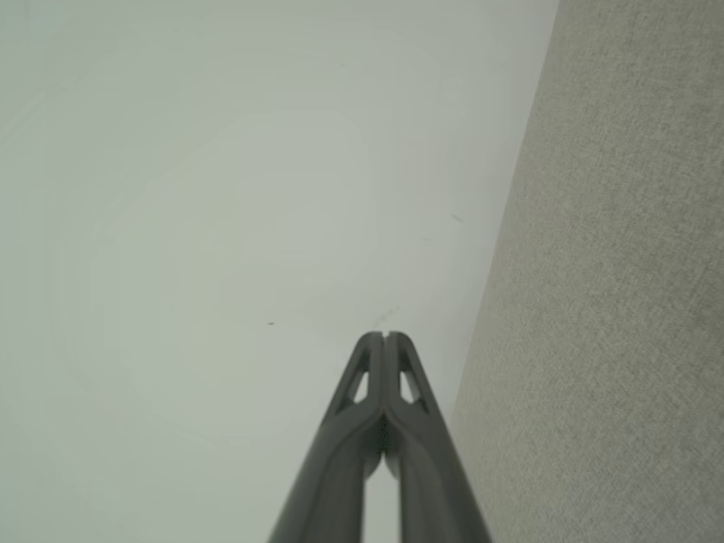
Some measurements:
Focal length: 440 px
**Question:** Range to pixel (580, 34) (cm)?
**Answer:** I'd say 29.2 cm.

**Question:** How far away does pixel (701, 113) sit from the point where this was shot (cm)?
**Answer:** Approximately 17.0 cm.

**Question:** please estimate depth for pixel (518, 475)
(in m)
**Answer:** Its depth is about 0.290 m.

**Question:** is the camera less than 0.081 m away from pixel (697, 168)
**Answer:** Nope

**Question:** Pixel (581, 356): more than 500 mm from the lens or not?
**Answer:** Nope

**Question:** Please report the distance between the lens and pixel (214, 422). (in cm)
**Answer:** Around 68.2 cm.

